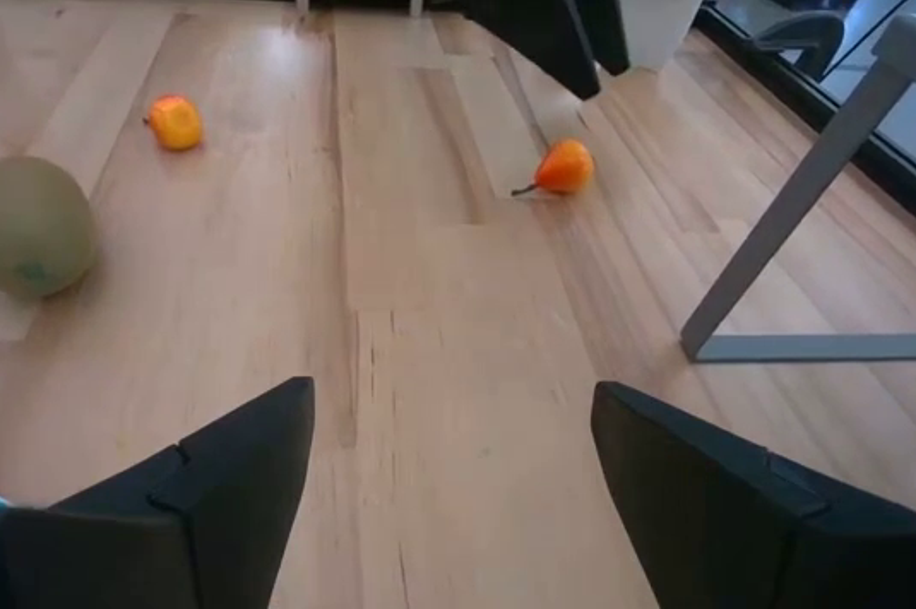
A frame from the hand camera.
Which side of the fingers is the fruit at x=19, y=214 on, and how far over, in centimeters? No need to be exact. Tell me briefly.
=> Looks like 17 centimetres to the left.
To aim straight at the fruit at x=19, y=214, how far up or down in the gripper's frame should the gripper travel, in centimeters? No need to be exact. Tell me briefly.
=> Looks like 1 centimetre up.
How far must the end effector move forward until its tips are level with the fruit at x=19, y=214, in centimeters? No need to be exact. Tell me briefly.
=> 13 centimetres forward.
